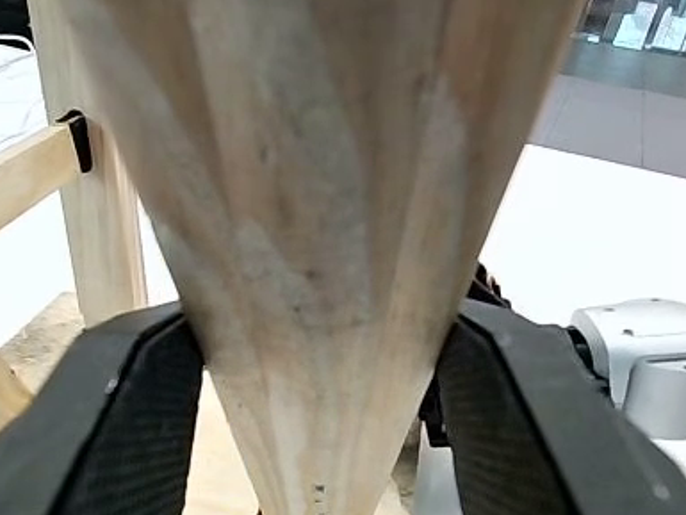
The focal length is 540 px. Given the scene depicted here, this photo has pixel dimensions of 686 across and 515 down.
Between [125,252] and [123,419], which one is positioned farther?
[125,252]

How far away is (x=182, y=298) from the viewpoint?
0.266 feet

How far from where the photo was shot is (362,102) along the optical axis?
0.172 ft

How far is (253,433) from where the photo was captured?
0.358 feet

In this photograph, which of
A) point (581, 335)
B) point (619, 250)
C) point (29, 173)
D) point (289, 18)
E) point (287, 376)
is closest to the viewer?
point (289, 18)

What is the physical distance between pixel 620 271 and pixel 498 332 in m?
0.465

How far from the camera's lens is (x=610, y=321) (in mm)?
266

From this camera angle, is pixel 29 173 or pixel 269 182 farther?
pixel 29 173

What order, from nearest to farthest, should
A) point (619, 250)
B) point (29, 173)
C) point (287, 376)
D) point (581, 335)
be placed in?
point (287, 376) → point (29, 173) → point (581, 335) → point (619, 250)

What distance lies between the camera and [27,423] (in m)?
0.058

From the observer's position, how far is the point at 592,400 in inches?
2.48

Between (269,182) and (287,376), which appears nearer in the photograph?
(269,182)

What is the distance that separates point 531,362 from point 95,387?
54 mm

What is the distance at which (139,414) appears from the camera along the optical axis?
67 mm

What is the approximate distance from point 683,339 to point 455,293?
0.225 m

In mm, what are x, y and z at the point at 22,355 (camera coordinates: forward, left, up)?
(285, 176, -54)

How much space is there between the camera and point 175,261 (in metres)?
0.073

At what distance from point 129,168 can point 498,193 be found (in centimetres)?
4.4

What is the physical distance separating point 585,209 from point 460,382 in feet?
1.821

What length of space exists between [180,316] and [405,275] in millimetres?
38

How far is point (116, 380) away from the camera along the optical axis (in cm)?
6.4

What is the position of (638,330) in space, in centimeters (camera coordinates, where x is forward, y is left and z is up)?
(25.9, -13.7, -3.4)

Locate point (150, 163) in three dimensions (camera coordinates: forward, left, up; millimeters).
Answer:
(61, 22, 11)
